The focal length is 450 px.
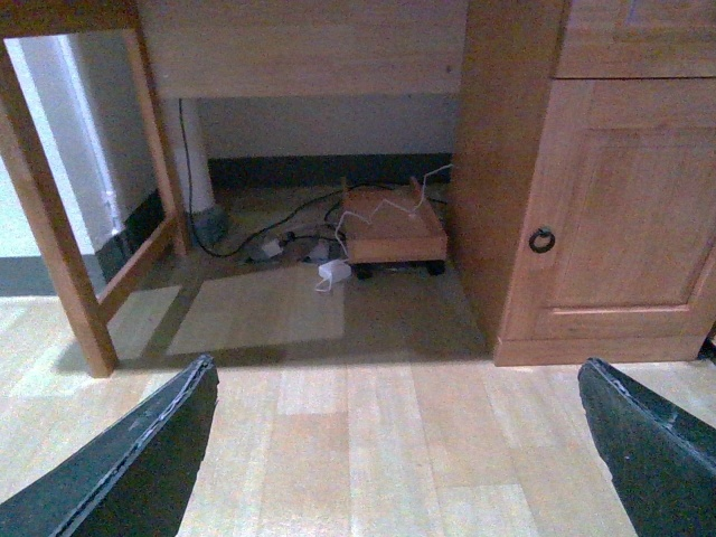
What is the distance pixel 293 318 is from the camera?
3.329 feet

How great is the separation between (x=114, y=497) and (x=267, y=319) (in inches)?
37.91

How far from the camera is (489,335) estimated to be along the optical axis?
0.885 meters

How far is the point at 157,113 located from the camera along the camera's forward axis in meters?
1.081

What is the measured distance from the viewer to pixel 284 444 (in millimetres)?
732

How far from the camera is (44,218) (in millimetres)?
688

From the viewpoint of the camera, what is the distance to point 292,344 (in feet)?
3.093

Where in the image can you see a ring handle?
(542, 239)

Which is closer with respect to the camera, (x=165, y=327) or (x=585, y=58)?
(x=585, y=58)

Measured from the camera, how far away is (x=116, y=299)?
93.7 cm

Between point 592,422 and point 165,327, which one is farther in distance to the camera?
point 165,327

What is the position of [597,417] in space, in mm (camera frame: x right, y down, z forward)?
(50, 30, 93)

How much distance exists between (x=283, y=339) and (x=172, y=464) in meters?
0.891

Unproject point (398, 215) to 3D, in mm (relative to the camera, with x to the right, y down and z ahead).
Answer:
(119, -172, 1311)

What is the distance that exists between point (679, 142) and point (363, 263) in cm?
73.3

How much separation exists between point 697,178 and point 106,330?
41.01 inches

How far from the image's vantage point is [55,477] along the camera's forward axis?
64mm

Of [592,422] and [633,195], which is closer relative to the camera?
[592,422]
